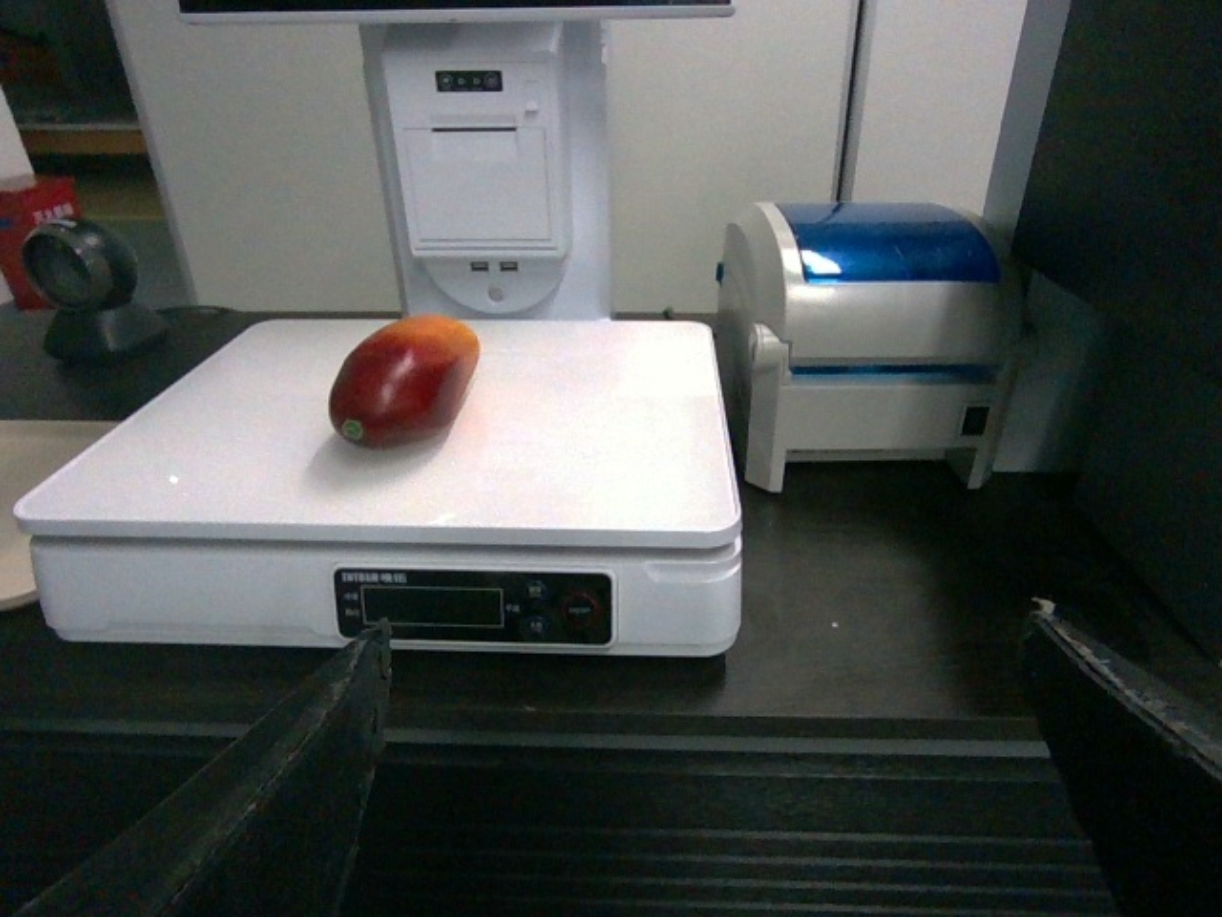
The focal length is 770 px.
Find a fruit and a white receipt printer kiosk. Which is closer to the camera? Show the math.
Fruit: pixel (405, 379), depth ≈ 38.7 cm
White receipt printer kiosk: pixel (478, 165), depth ≈ 57.1 cm
Depths: 38.7 < 57.1
Closer: fruit
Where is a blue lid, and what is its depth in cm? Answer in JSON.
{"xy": [888, 335], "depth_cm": 48.3}
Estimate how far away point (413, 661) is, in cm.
39.3
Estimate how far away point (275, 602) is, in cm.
36.9
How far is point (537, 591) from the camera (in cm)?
35.7
